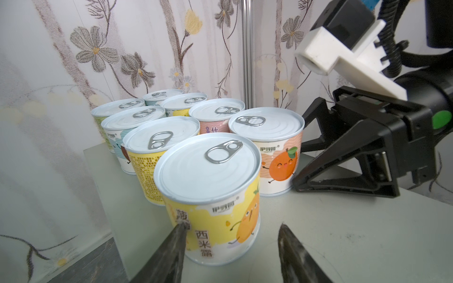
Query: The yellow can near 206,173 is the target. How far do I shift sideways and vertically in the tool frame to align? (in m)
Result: Left 0.015 metres, up 0.022 metres.
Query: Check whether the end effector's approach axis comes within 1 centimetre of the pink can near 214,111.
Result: No.
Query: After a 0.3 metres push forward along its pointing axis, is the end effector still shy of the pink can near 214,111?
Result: No.
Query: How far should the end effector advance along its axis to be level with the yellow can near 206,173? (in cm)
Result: About 2.3 centimetres.
